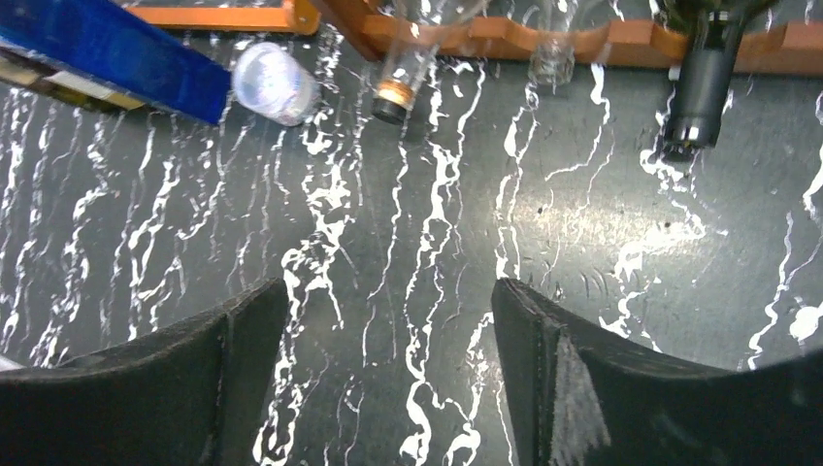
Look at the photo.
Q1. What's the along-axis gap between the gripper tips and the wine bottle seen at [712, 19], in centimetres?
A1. 17.9 centimetres.

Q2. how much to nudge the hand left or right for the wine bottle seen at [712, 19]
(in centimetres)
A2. Right: 19.3 centimetres.

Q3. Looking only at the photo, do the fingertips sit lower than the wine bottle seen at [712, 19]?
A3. Yes.

